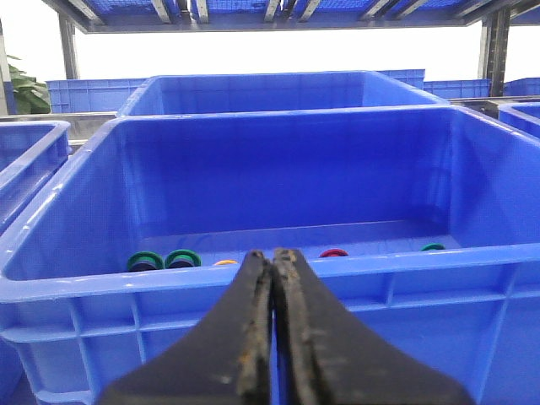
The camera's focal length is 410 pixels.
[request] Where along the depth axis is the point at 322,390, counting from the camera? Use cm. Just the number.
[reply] 5.8
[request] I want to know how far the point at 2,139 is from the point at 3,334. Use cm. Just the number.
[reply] 33.5
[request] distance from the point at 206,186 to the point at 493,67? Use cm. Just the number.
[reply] 202.6
